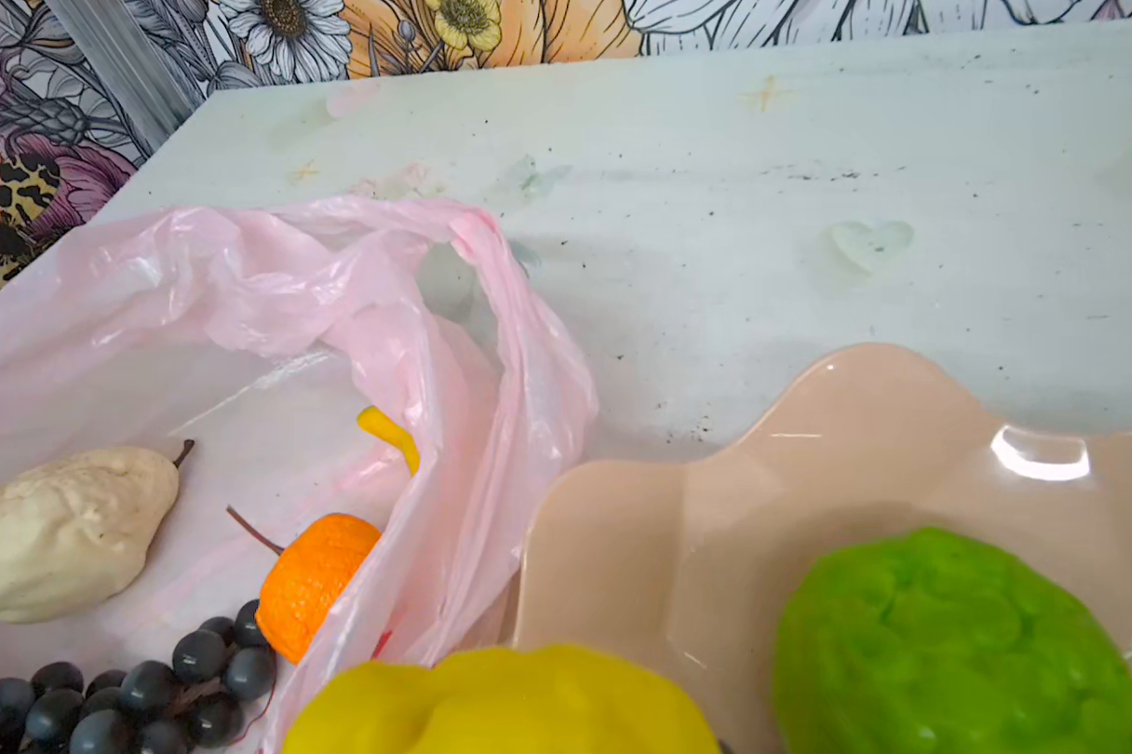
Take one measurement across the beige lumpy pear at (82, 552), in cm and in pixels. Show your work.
Real size ≈ 6.1 cm
Opposite edges: (43, 466), (104, 599)
Size in pixels = sqrt((104 - 43)^2 + (599 - 466)^2) = 146 px
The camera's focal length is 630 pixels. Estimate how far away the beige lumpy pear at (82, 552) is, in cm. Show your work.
Depth = focal length * real size / size in pixels = 630 * 6.1 / 146 = 26.3 cm
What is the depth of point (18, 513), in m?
0.259
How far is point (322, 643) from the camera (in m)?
0.167
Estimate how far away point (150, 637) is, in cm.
28.2
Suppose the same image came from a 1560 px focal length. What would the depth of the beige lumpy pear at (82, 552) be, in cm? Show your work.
Depth = focal length * real size / size in pixels = 1560 * 6.1 / 146 = 65.2 cm
